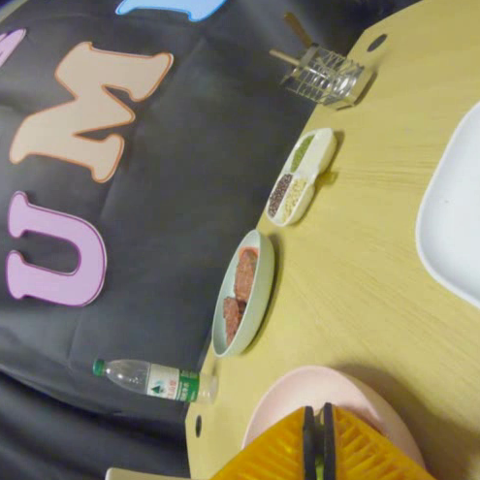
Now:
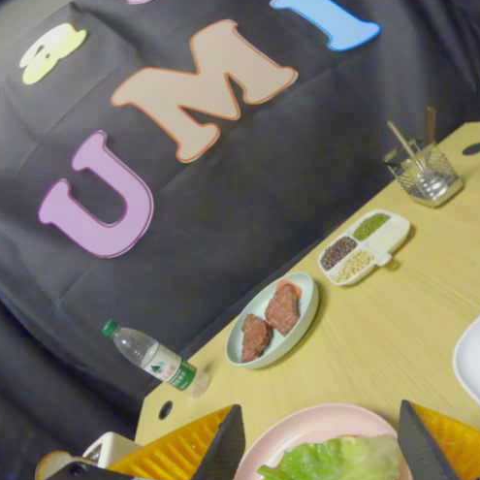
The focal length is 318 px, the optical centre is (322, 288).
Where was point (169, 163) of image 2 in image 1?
[92, 189]
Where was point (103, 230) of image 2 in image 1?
[70, 279]
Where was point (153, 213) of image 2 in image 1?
[105, 243]
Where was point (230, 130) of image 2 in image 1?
[133, 132]
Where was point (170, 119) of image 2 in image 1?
[71, 150]
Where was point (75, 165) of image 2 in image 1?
[14, 233]
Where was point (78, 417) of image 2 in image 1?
[136, 460]
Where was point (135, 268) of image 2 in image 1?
[117, 301]
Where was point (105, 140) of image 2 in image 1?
[26, 197]
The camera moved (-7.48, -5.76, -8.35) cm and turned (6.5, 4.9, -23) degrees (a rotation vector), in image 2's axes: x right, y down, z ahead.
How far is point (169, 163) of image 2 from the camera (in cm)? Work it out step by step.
Match in image 1: (92, 189)
Lens distortion: too large to triangulate
Depth by eye ≈ 62.9 cm
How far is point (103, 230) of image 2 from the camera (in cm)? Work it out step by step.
Match in image 1: (70, 279)
Lens distortion: too large to triangulate
Depth by eye ≈ 64.6 cm
